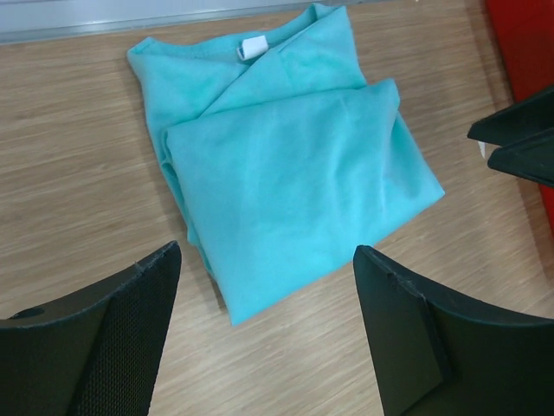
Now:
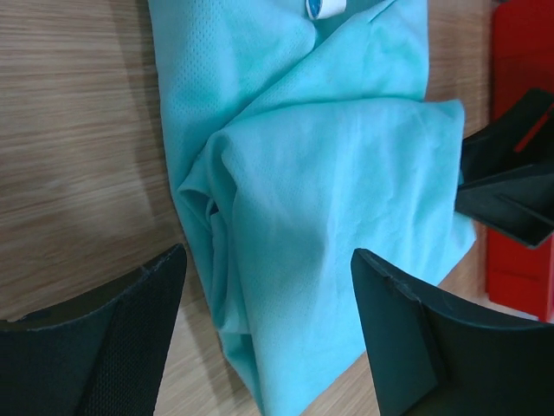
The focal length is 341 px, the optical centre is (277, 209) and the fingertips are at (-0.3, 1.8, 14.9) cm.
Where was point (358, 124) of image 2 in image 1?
[274, 114]
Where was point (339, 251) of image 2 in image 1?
[263, 194]
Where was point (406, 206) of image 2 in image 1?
[324, 162]
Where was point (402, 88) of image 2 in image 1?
[336, 83]
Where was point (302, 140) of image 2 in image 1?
[222, 129]
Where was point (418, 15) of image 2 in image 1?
[334, 34]
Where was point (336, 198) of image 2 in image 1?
[254, 161]
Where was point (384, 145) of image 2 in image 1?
[303, 124]
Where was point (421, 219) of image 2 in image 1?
[345, 171]
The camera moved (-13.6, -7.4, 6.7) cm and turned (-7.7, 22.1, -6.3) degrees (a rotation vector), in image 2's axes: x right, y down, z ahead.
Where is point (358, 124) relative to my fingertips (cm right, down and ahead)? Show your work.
In image 1: (274, 114)
Lens distortion: small
Corrected for the turn = (274, 114) rotated by (7.7, -22.1, 6.3) degrees = (146, 44)
Parallax in x = 146 − 358 = -212 px
Pixels from centre = 146 − 277 = -131 px
Depth = (focal length × move right − pixels from centre × move ahead) / parallax = (341 × (-13.6) − (-131) × 6.7) / (-212) = (-4637.6 − (-877.7)) / (-212) = -3759.9 / (-212) = 17.7 cm
Right of the camera = (x − centre x) × depth / focal length = (358 − 277) × 17.7 / 341 = 4.2 cm
Down from the camera = (y − centre y) × depth / focal length = (124 − 209) × 17.7 / 341 = -4.4 cm
From the fingertips = (right, down, depth) − fingertips = (4.2, -4.4, 17.7) − (-0.3, 1.8, 14.9) = (4.5, -6.2, 2.8) cm
Between the fingers? no
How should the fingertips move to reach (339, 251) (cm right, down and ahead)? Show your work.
In image 1: (263, 194)
Lens distortion: small
Corrected for the turn = (263, 194) rotated by (7.7, -22.1, 6.3) degrees = (125, 134)
Parallax in x = 125 − 339 = -214 px
Pixels from centre = 125 − 277 = -152 px
Depth = (focal length × move right − pixels from centre × move ahead) / parallax = (341 × (-13.6) − (-152) × 6.7) / (-214) = (-4637.6 − (-1018.4)) / (-214) = -3619.2 / (-214) = 16.9 cm
Right of the camera = (x − centre x) × depth / focal length = (339 − 277) × 16.9 / 341 = 3.1 cm
Down from the camera = (y − centre y) × depth / focal length = (251 − 209) × 16.9 / 341 = 2.1 cm
From the fingertips = (right, down, depth) − fingertips = (3.1, 2.1, 16.9) − (-0.3, 1.8, 14.9) = (3.4, 0.3, 2.0) cm
Between the fingers? maybe
